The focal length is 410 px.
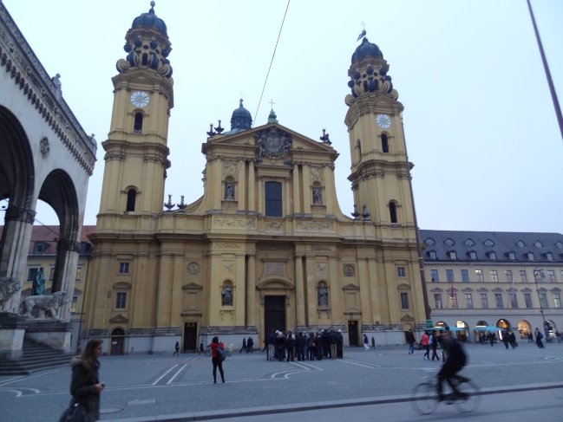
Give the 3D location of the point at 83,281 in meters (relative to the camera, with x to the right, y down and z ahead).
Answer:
(-18.56, 6.59, 38.86)

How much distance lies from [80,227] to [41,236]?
897 inches

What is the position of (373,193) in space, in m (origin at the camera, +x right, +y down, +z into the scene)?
(8.95, -1.69, 40.32)

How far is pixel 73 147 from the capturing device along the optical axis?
868 inches

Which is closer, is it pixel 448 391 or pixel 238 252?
pixel 448 391

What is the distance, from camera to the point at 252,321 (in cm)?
3234

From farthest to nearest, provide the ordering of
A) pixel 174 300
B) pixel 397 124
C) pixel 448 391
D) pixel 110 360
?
pixel 397 124, pixel 174 300, pixel 110 360, pixel 448 391

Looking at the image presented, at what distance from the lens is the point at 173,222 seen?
33.9 metres

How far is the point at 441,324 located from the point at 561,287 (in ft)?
55.7

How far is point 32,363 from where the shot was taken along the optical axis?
16474 millimetres

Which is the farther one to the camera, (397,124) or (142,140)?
(397,124)

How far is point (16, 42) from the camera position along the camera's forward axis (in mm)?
14950

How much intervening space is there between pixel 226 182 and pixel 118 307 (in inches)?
520

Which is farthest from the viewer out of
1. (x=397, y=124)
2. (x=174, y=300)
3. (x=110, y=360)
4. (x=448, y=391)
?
(x=397, y=124)

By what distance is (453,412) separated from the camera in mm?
7500

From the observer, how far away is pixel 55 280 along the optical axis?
73.8ft

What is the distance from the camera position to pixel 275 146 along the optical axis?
125 feet

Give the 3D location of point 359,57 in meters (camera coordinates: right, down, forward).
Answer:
(8.77, -17.25, 46.54)

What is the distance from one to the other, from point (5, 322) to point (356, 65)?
136ft

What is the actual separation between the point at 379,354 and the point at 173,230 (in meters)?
18.6

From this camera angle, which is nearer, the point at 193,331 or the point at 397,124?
the point at 193,331

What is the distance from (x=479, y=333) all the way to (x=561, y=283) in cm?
1344

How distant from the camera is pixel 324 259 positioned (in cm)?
3519
